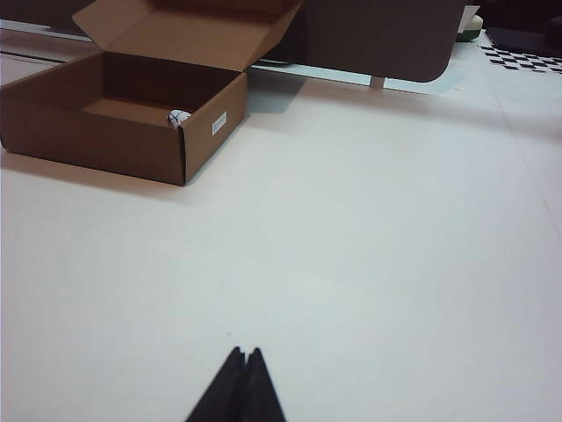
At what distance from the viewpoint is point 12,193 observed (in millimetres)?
357

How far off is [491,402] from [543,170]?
1.142 feet

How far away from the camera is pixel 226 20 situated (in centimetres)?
60.5

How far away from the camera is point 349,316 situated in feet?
0.900

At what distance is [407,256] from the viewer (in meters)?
0.331

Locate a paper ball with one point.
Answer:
[177,117]

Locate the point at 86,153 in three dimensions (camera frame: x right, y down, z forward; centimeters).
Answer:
(-19.5, -5.5, 39.1)

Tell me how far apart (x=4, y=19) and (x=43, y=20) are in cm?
10.0

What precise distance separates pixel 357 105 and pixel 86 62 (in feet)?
1.232

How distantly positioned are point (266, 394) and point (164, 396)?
0.164 meters

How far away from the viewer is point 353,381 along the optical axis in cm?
23.5

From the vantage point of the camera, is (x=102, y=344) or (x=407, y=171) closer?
(x=102, y=344)

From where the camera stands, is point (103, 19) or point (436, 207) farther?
point (103, 19)

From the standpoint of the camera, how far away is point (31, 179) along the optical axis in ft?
1.239

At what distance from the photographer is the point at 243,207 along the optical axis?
369 mm

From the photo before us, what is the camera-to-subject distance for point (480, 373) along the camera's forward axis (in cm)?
24.7

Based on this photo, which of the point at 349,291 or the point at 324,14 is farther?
the point at 324,14

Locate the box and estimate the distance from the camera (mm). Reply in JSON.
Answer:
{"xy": [115, 123], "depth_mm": 363}

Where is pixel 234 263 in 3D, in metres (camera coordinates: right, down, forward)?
(-0.039, 0.041, 0.308)
